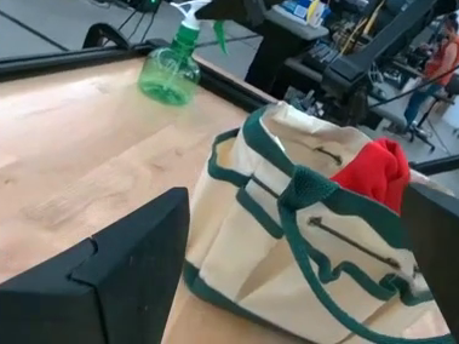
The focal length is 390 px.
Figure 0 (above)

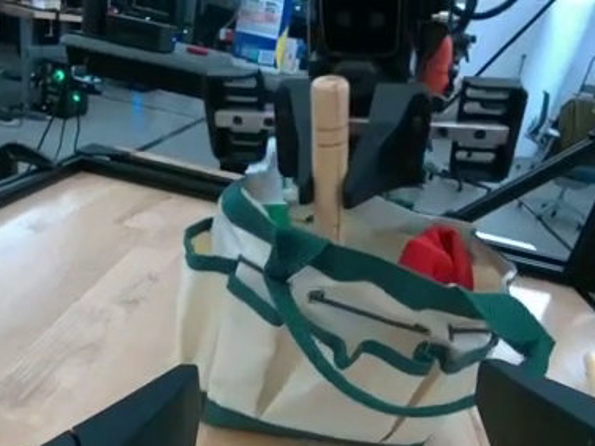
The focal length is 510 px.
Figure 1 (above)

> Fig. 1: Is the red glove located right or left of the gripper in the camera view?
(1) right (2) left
1
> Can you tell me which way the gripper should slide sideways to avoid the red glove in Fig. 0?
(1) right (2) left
2
